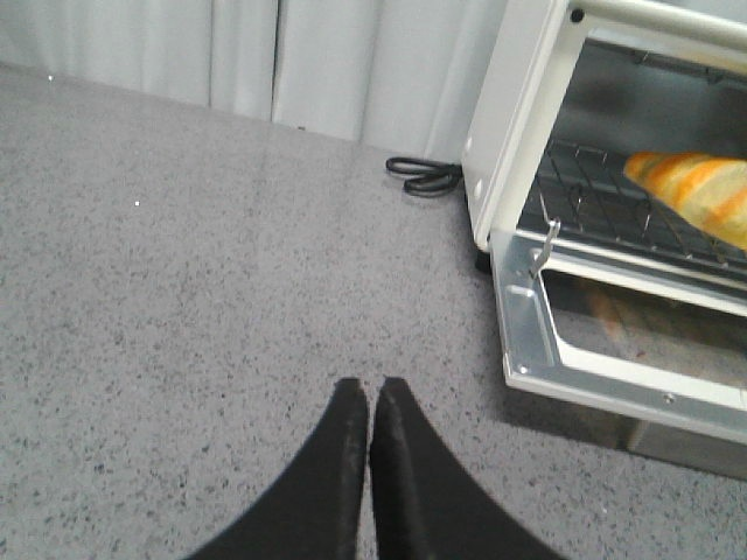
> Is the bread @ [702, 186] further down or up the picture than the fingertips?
The bread @ [702, 186] is further up in the picture.
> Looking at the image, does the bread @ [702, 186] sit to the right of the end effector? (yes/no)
yes
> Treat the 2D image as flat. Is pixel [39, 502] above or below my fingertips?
Pixel [39, 502] appears below the fingertips in the 2D image.
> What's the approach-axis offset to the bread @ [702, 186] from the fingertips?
Around 28.4 cm to go.
